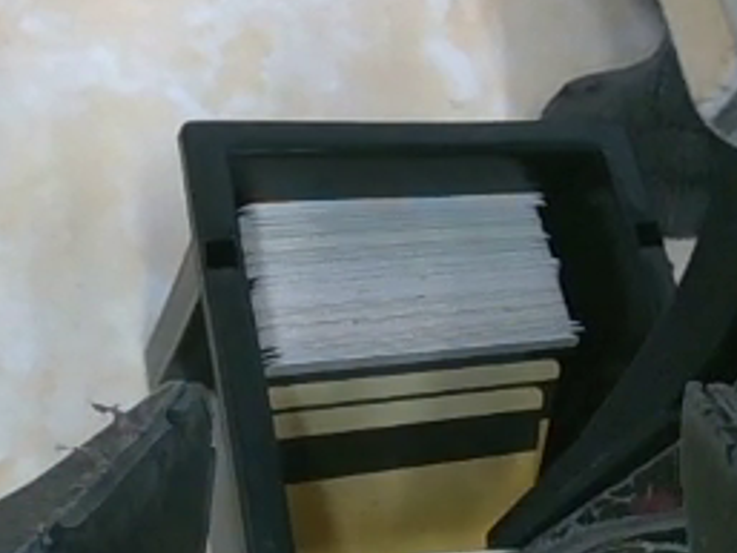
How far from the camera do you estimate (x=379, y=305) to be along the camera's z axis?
30.7cm

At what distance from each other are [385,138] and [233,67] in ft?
0.326

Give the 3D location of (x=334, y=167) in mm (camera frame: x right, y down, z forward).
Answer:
(-8, -27, 309)

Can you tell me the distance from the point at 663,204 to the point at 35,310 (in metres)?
0.188

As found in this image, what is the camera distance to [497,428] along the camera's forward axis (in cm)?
32.8

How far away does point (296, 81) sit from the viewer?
1.304ft

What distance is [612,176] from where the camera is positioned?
1.057 ft

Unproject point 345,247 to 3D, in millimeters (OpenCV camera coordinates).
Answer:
(-5, -7, 310)

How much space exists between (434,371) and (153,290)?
0.291 ft

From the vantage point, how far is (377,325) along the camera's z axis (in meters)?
0.304

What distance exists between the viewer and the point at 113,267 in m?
0.351

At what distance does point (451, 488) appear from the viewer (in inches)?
12.83

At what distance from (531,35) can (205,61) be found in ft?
0.395

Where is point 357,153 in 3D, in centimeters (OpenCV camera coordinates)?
(-0.3, -3.1, 30.8)

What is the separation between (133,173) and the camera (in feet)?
1.199

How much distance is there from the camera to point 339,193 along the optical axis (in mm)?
314
